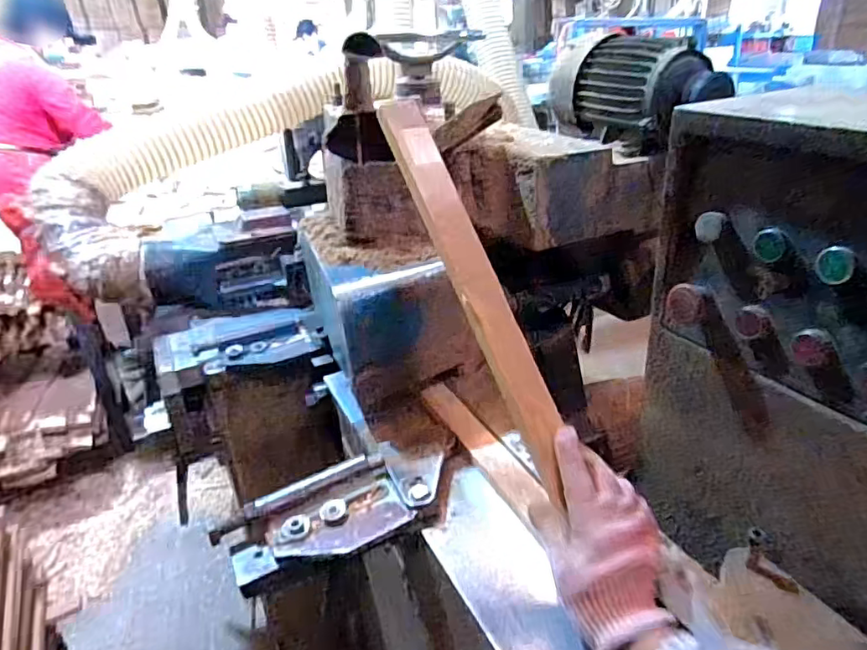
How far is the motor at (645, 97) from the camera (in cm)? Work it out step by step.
Endpoints: (551, 74), (734, 95)
Physical size: about 29.7 cm
Size in pixels = sqrt((734 - 551)^2 + (95 - 74)^2) = 184 px
Focal length: about 560 px
Distance from the camera = focal length * physical size / size in pixels = 560 * 29.7 / 184 = 90.4 cm
